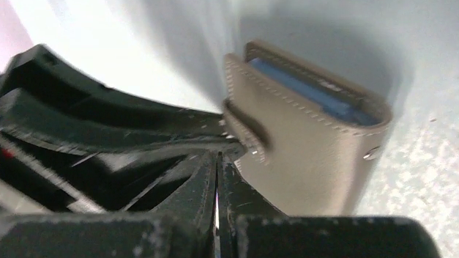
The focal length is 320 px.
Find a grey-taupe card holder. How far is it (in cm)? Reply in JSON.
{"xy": [310, 122], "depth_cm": 12.7}
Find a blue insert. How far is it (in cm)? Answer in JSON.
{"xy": [342, 110], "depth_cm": 12.1}
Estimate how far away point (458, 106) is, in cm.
9.7
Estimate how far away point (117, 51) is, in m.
0.280
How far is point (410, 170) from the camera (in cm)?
12.4
